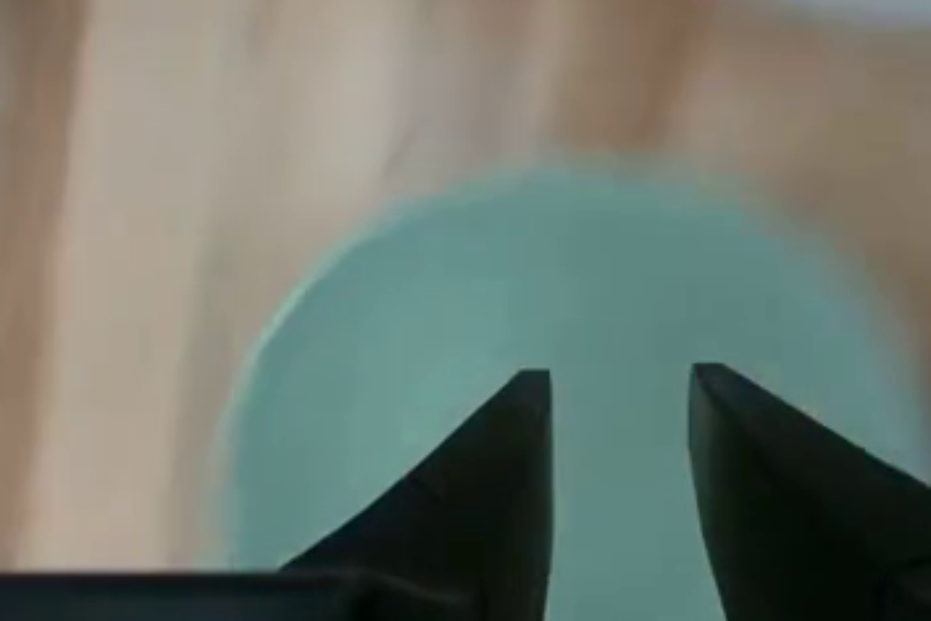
Please say distance from gripper finger tip until the teal bowl at <608, 274>. Report lengths in centimetres.
9.0cm
